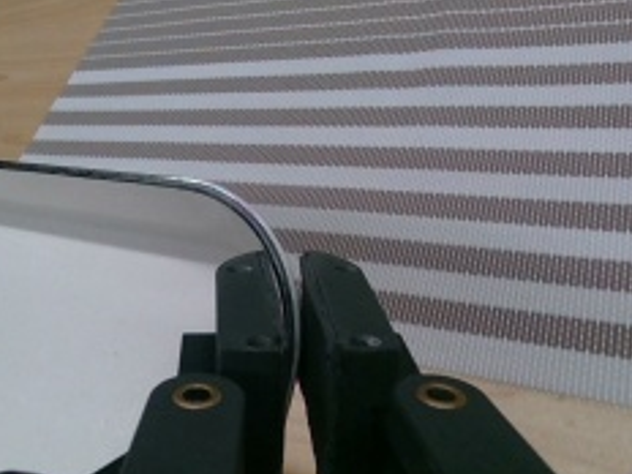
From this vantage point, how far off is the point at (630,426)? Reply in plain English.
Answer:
The image puts the point at (630,426) at a depth of 17.8 cm.
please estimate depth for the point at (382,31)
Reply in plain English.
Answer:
The camera sees the point at (382,31) at a depth of 30.0 cm.
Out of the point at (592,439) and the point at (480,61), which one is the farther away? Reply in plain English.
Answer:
Of the point at (592,439) and the point at (480,61), the one with the larger depth is the point at (480,61).
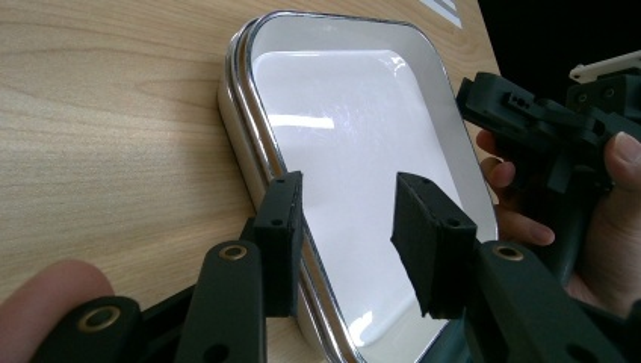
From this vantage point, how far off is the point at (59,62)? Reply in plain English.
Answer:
The image puts the point at (59,62) at a depth of 9.6 cm.
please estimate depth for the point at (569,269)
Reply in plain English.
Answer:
The camera sees the point at (569,269) at a depth of 22.0 cm.
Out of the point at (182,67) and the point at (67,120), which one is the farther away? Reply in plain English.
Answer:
Of the point at (182,67) and the point at (67,120), the one with the larger depth is the point at (182,67).
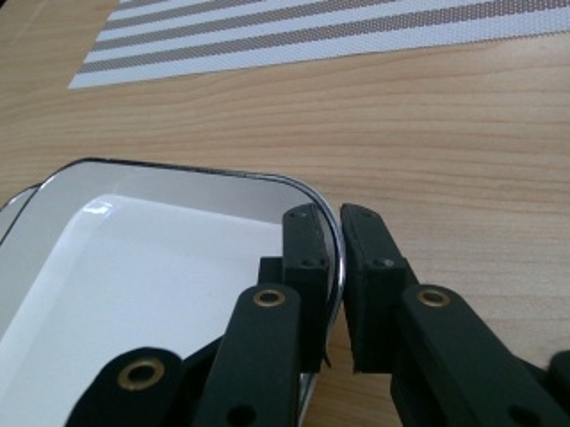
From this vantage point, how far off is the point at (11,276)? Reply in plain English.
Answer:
The image puts the point at (11,276) at a depth of 18.3 cm.
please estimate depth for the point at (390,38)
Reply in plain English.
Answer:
The camera sees the point at (390,38) at a depth of 19.0 cm.
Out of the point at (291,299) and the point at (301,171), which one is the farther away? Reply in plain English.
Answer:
Of the point at (291,299) and the point at (301,171), the one with the larger depth is the point at (301,171).
